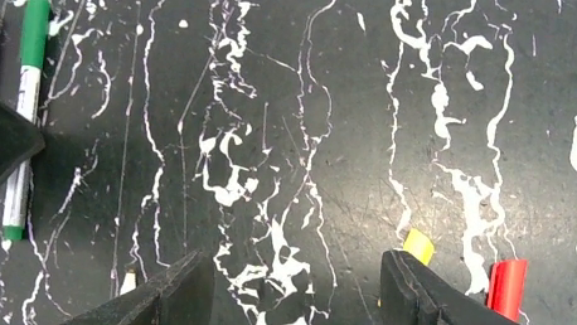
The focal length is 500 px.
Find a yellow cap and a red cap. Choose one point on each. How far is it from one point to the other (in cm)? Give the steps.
Yellow cap: pixel (418, 243), depth ~ 24.2 cm
Red cap: pixel (508, 273), depth ~ 23.5 cm
Difference across the image ~ 4.4 cm
Depth difference = 24.2 - 23.5 = 0.7 cm
Straight-line distance = sqrt(difference across the image**2 + depth difference**2) = sqrt(4.4**2 + 0.7**2) = 4.5 cm
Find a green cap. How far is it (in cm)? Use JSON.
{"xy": [38, 9], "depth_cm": 28.7}
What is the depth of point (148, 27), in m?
0.286
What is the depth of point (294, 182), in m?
0.264
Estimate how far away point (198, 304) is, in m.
0.128
